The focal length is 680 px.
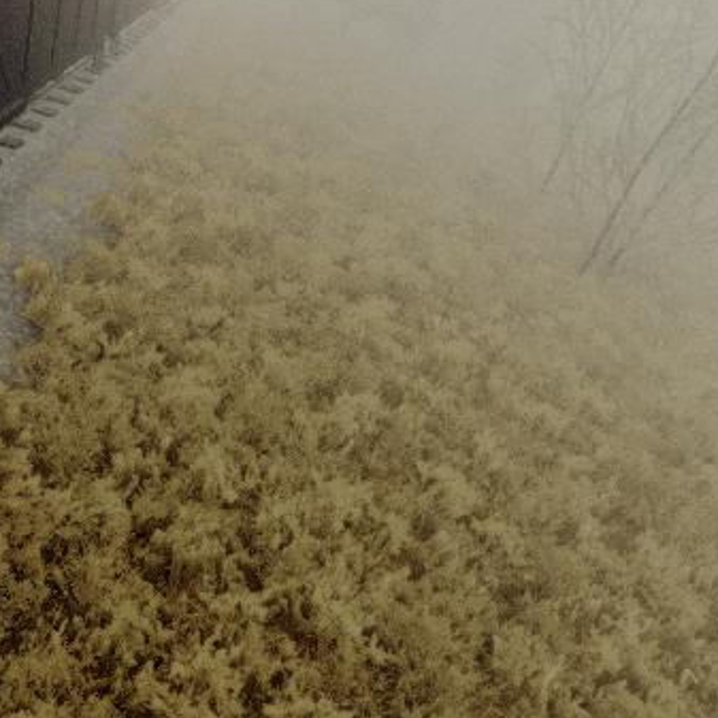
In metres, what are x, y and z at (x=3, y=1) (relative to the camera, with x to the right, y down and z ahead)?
(-3.64, -3.69, 6.29)

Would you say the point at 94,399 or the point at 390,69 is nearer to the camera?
the point at 94,399

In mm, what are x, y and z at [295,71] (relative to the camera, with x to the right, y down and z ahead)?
(-2523, -10963, 25380)

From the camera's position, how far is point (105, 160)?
10397 millimetres

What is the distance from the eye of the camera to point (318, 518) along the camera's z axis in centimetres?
602

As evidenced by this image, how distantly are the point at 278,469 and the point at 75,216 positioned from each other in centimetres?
496

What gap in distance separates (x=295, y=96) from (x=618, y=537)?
1570 cm

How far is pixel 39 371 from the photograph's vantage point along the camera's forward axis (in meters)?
5.87

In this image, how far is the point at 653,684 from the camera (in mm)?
6233

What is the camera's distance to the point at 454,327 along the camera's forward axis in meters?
10.6

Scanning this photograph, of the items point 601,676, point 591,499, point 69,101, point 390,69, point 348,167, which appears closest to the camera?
point 601,676

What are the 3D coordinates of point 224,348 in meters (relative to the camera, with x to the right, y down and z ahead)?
(-1.48, -0.13, 7.23)

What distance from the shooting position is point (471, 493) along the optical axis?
678 cm

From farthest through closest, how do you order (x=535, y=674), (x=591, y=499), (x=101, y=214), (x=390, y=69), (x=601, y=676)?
(x=390, y=69) → (x=101, y=214) → (x=591, y=499) → (x=601, y=676) → (x=535, y=674)

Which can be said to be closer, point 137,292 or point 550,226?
point 137,292

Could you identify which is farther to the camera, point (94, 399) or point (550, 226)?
point (550, 226)

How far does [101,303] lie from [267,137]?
10190 mm

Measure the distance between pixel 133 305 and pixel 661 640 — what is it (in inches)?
238

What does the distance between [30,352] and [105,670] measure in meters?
3.01

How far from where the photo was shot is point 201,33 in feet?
84.4

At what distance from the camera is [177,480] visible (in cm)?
554

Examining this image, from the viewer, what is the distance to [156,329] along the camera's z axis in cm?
772

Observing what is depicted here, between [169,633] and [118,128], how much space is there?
10.7 metres
